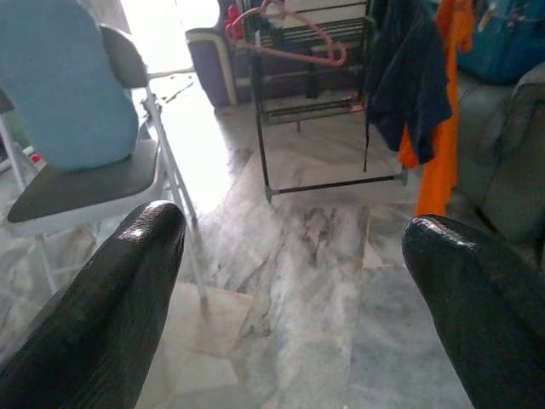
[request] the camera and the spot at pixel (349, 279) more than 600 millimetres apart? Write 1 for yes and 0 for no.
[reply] 1
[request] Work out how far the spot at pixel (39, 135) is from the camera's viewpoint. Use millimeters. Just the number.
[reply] 890
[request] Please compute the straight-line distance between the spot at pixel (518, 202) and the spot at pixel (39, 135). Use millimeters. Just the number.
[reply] 1278
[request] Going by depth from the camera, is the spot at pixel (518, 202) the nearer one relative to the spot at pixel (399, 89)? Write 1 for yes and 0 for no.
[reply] 0
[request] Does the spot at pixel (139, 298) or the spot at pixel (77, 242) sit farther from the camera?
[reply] spot at pixel (77, 242)
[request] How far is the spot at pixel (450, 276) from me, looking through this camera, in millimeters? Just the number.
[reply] 80
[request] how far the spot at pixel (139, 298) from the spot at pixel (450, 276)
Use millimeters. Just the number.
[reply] 68
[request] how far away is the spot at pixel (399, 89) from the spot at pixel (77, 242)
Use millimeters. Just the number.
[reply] 1223
